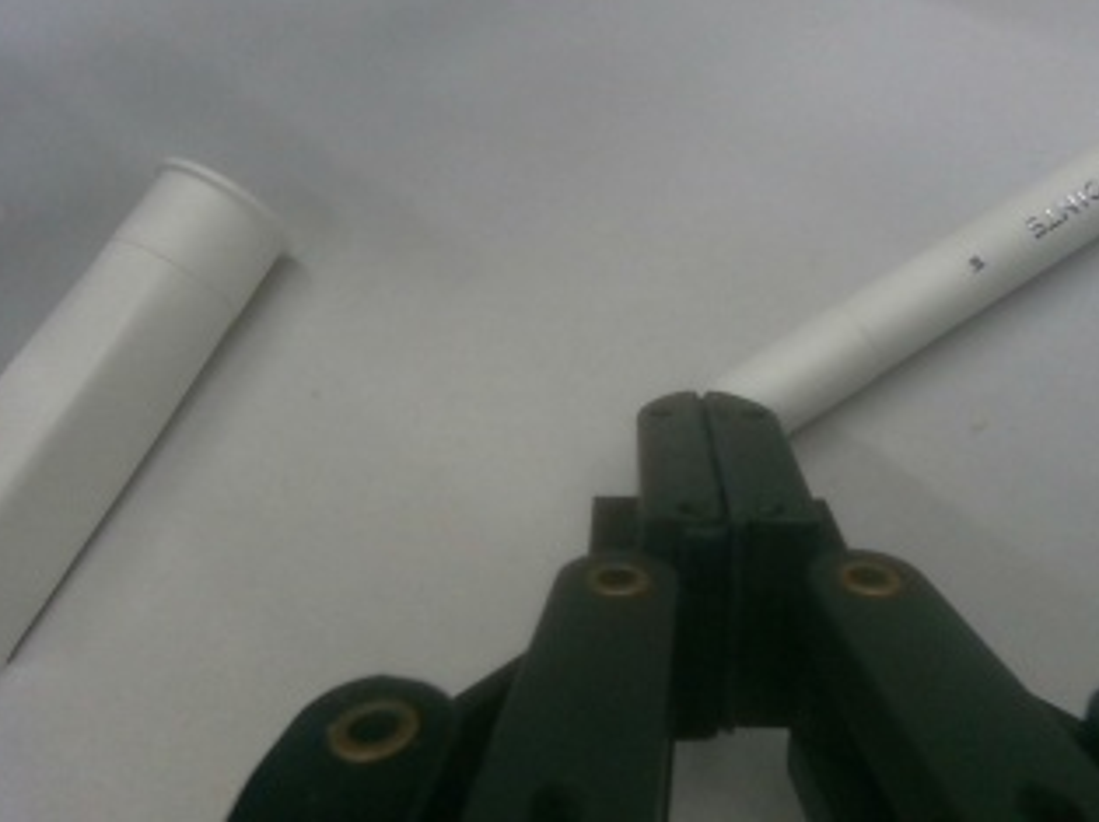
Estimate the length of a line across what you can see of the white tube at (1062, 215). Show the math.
True size ≈ 1.2 cm
Edge pixels: (1042, 182), (1081, 244)
Size in the image = √((1081 − 1042)² + (244 − 182)²) = 73 px
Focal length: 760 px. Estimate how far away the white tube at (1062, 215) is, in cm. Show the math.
Depth = focal length × true size ÷ size in the image = 760 × 1.2 ÷ 73 = 12.5 cm
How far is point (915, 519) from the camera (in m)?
0.109
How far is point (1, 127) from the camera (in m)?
0.205
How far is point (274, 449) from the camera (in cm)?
13.6
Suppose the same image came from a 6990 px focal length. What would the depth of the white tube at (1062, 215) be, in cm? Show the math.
Depth = focal length × true size ÷ size in the image = 6990 × 1.2 ÷ 73 = 114.9 cm
